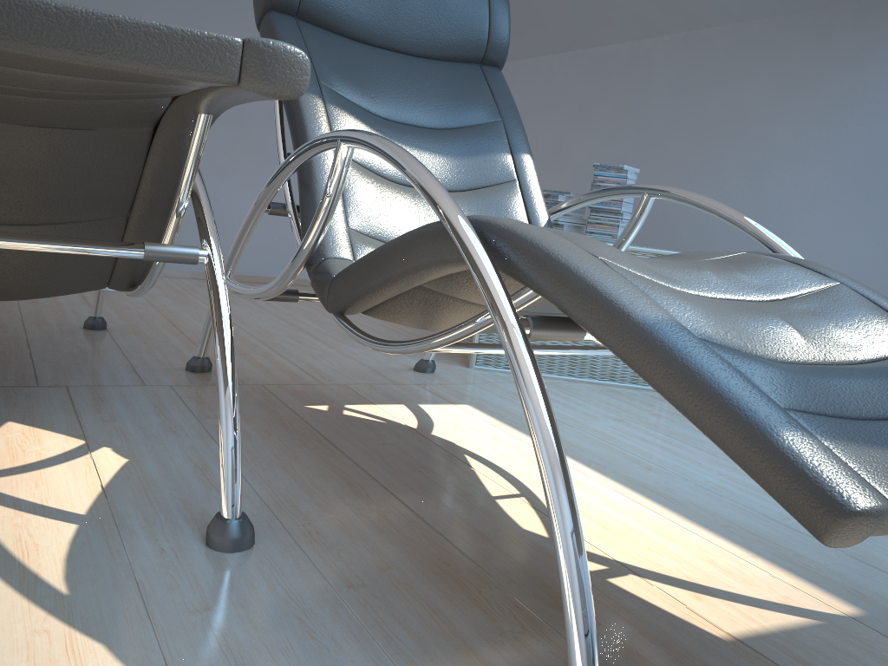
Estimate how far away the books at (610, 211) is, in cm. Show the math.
Edge pixels: (618, 164), (608, 244)
Actual size ≈ 30.7 cm
Size in pixels = √((618 − 608)² + (244 − 164)²) = 81 px
Focal length ≈ 770 px
Depth = focal length × actual size / size in pixels = 770 × 30.7 / 81 = 291.8 cm
